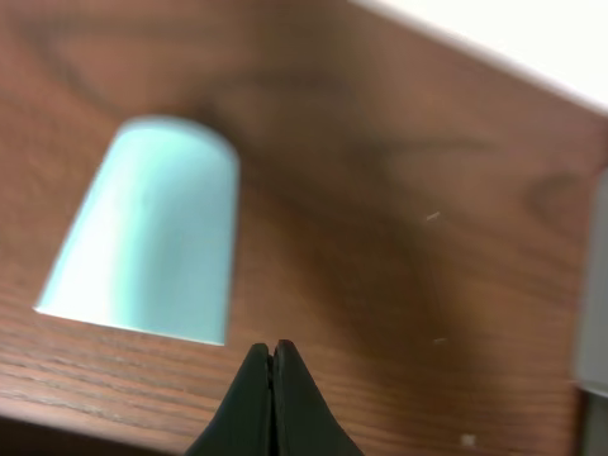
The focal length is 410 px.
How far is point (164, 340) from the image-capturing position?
207mm

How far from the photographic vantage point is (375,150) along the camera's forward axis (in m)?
0.271

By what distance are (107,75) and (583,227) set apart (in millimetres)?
352

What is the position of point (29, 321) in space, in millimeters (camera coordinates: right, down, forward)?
(-131, 45, 183)

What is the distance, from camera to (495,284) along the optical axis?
0.974ft

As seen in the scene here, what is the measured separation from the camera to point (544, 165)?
1.077ft

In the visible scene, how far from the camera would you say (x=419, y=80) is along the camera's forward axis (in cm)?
29.1

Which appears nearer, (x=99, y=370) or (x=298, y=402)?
(x=298, y=402)

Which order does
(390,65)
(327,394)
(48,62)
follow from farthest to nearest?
(390,65), (327,394), (48,62)

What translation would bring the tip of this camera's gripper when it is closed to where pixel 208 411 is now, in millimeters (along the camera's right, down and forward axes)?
(-40, 62, 117)

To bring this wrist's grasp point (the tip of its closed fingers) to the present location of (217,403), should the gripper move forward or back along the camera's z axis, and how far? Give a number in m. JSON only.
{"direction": "forward", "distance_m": 0.120}

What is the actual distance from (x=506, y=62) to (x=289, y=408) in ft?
1.072

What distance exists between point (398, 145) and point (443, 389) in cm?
16.0

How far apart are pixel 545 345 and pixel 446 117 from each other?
17.5 cm

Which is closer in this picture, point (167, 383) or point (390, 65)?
point (167, 383)

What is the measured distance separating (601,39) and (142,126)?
28.9 cm

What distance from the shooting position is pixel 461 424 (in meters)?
0.273

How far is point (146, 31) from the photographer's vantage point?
22.1 centimetres

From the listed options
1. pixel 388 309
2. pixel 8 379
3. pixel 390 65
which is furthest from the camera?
pixel 390 65

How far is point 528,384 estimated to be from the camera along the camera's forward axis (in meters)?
0.298

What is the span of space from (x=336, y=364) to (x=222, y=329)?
74 millimetres

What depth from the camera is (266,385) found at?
0.071 metres

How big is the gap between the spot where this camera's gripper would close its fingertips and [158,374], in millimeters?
133

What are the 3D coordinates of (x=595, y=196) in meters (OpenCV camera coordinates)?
(0.227, -0.024, 0.345)

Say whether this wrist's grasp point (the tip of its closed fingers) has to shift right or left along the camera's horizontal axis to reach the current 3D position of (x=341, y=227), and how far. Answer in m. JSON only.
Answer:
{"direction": "right", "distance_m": 0.032}

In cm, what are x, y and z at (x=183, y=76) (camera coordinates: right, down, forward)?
(-6.9, -8.6, 22.6)

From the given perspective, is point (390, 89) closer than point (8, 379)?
No
